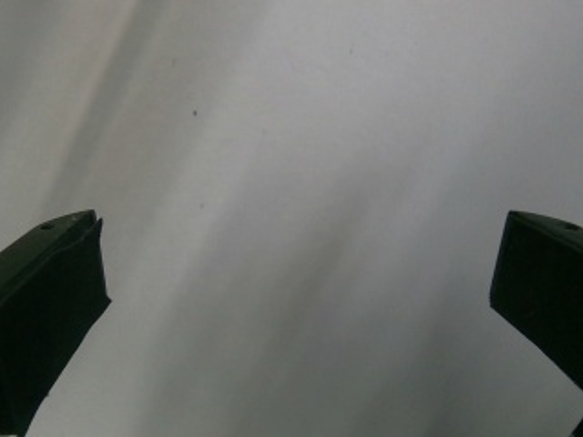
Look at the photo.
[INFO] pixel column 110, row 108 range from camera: 0.15 m
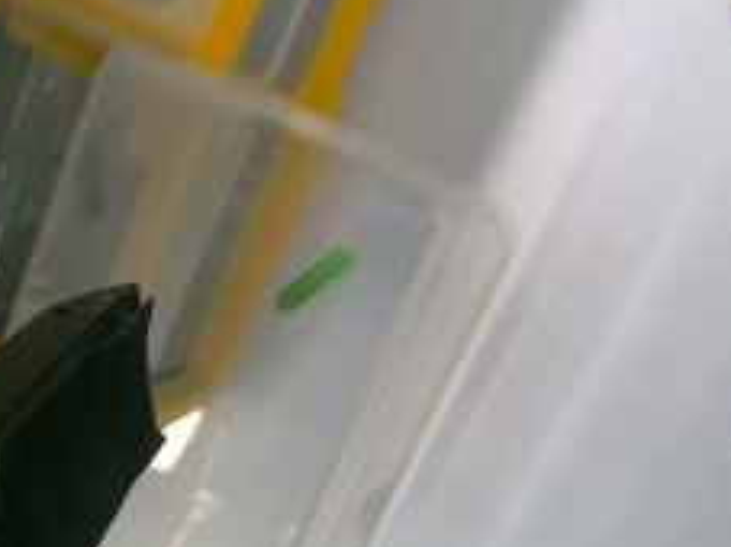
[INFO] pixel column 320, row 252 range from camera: 0.33 m
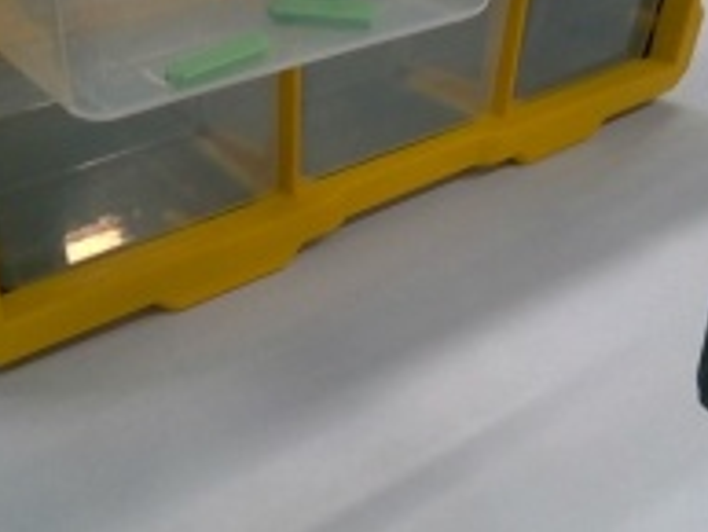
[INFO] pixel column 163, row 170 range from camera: 0.27 m
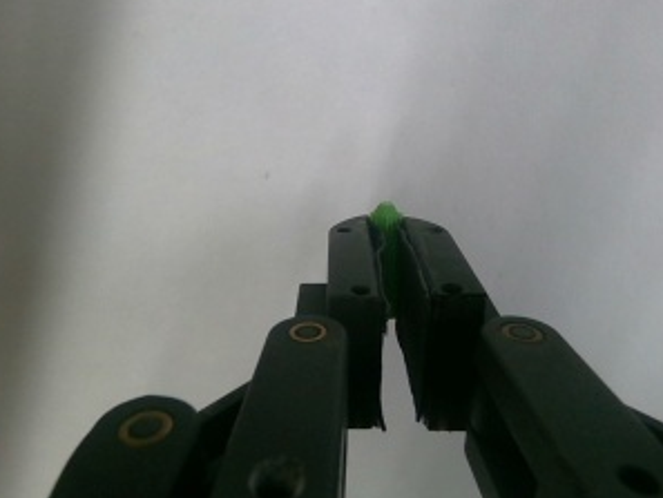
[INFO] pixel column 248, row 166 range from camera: 0.13 m
